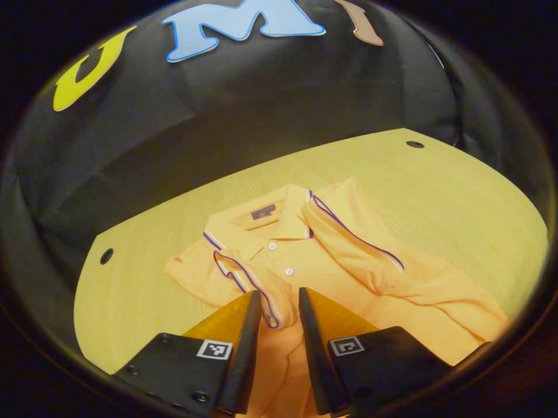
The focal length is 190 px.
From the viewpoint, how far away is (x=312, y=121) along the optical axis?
443 mm

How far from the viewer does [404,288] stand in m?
0.134

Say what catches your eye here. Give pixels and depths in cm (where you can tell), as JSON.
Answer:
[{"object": "wooden table", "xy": [455, 191]}, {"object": "orange polo shirt", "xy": [293, 258], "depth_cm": 22.2}]

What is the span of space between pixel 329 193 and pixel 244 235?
0.481ft

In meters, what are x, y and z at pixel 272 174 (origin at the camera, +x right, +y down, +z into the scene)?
(-0.014, -0.091, 0.423)

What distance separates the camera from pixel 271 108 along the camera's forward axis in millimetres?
392

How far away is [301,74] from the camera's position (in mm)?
347

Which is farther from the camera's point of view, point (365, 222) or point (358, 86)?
point (358, 86)

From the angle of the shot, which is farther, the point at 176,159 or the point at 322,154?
the point at 322,154

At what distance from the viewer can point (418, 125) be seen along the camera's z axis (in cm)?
54.9

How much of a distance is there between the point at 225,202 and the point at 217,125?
8.31 inches

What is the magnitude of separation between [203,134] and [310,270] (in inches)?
15.60

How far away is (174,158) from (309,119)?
364 millimetres

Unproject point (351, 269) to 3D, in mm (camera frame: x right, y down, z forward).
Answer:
(78, 73, 178)

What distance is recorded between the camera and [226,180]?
45.6 centimetres

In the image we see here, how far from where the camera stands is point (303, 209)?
266mm

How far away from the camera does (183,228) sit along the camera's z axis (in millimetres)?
329

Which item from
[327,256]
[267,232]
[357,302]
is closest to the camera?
[357,302]
